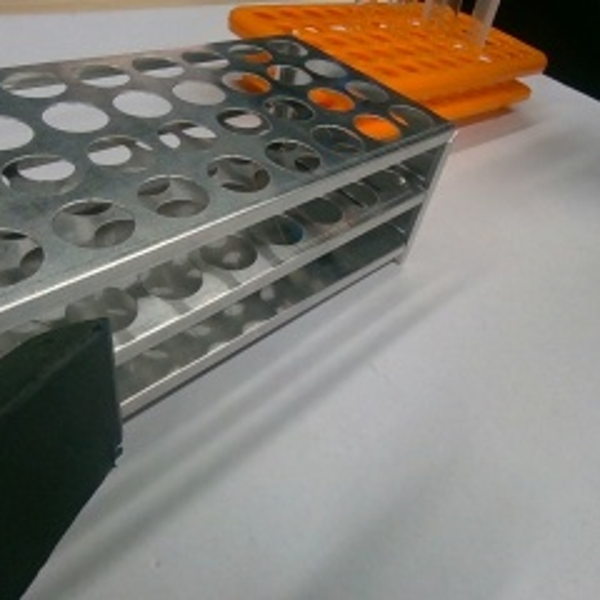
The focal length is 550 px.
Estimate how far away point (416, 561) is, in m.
0.167
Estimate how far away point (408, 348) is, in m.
0.232
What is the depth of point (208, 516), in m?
0.161
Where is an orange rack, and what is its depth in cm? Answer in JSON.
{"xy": [416, 56], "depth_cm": 36.4}
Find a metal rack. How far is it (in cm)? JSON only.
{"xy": [168, 193], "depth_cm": 15.1}
